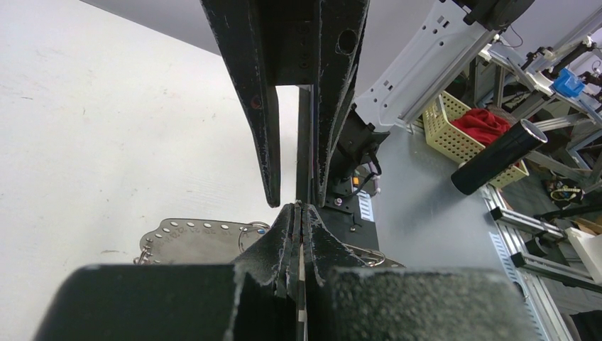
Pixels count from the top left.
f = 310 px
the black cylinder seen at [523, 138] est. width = 6.4 centimetres.
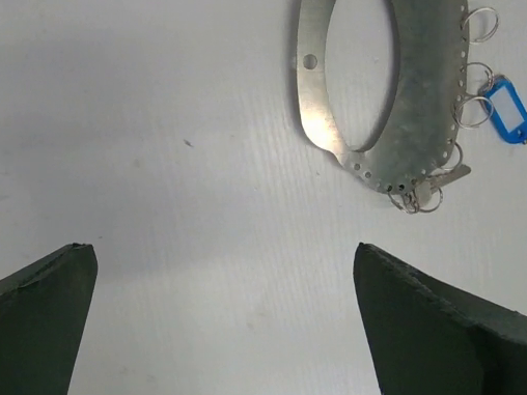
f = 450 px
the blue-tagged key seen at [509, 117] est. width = 2.3 centimetres.
